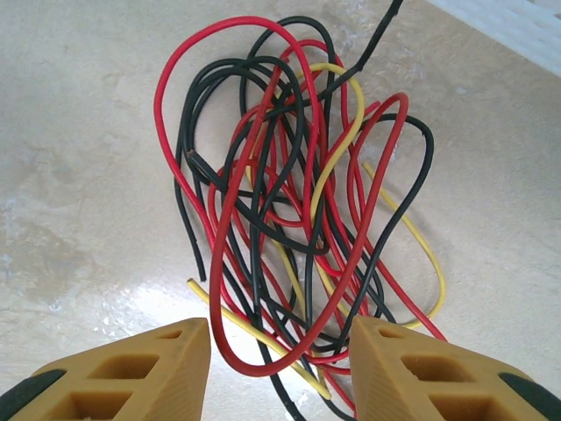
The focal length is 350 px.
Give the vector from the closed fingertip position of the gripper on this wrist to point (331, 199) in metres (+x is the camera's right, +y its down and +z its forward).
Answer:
(0.025, -0.038, 0.070)

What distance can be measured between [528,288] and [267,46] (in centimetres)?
19.3

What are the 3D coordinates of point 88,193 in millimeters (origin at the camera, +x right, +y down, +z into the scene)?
(-104, -8, 188)

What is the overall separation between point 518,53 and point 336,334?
17.7cm

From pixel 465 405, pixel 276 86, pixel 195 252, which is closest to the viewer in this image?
pixel 465 405

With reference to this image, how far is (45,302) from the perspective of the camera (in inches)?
7.71

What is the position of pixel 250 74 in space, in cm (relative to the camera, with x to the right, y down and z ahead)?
(-1.4, -6.6, 17.0)

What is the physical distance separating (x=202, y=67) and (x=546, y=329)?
23.7 centimetres

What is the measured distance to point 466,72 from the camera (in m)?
0.176

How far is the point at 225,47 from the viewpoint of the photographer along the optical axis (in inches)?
6.97

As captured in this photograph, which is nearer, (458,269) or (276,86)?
(276,86)

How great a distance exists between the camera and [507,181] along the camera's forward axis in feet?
0.601

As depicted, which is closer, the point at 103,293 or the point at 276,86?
the point at 276,86

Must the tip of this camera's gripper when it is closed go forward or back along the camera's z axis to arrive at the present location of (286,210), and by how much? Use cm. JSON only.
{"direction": "forward", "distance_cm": 9.3}

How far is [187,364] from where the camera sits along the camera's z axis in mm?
74

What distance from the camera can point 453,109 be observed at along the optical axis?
0.179 m

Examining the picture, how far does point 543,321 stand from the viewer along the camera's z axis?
192mm

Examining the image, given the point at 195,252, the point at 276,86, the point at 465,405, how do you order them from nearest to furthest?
the point at 465,405 < the point at 276,86 < the point at 195,252

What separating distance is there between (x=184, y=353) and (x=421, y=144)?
0.158 m

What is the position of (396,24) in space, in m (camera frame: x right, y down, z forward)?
(0.060, -0.093, 0.174)

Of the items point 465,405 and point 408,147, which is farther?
point 408,147

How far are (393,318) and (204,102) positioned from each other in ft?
0.505

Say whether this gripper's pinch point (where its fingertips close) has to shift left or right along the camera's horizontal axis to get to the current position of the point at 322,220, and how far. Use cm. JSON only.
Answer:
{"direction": "right", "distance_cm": 1.9}

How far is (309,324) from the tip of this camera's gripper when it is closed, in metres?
0.094

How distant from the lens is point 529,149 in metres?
0.181

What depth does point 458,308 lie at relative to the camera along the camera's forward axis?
7.57 inches
